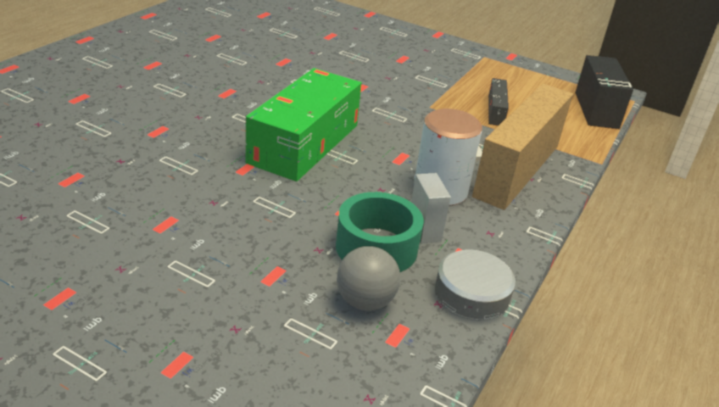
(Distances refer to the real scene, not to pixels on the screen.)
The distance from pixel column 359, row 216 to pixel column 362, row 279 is 0.15 meters.
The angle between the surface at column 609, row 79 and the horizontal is 0°.
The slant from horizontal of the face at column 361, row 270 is 38°.
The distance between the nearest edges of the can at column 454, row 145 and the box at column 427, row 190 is 0.03 meters.
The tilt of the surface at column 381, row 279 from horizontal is 52°.
